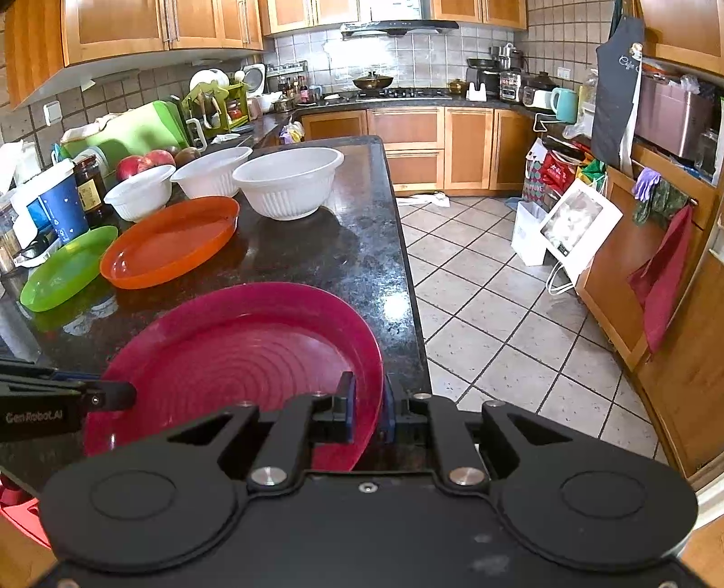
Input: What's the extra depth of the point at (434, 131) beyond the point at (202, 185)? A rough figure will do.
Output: approx. 7 feet
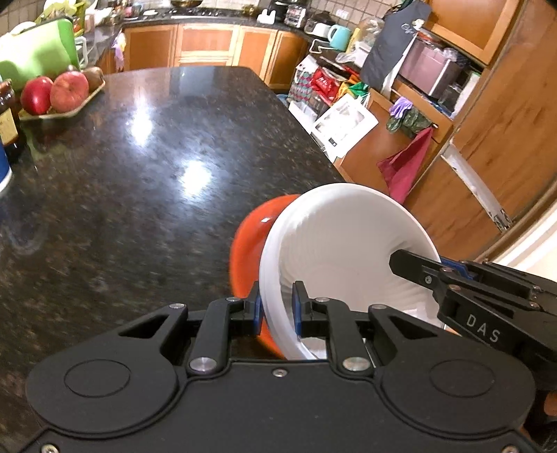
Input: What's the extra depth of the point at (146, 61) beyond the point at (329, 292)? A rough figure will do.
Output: approx. 5 feet
